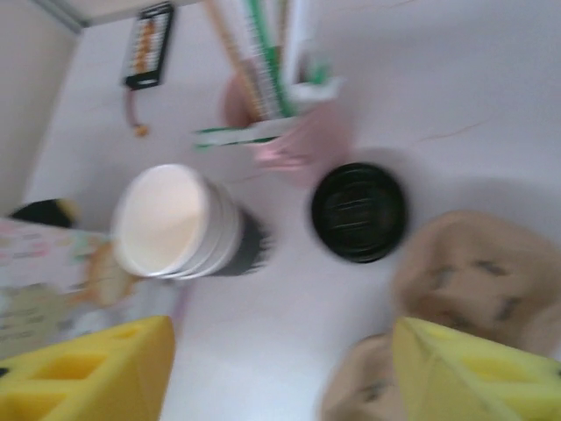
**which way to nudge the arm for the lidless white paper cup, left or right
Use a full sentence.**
Aligning the TCP with the lidless white paper cup requires a shift to the left.

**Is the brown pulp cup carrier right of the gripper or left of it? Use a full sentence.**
To bring the tool in line with the brown pulp cup carrier, nudge it right.

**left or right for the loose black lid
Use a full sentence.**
In the photo, the loose black lid is found to the right of the gripper.

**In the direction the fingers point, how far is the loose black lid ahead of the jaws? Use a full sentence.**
The remaining forward travel before the fingers are even with the loose black lid is 21.9 cm.

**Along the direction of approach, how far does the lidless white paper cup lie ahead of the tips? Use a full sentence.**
Only counting the approach direction, the lidless white paper cup is forward of the fingertip plane by 17.5 cm.

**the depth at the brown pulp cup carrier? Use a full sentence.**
The estimated depth of the brown pulp cup carrier from the camera is 27.3 cm.

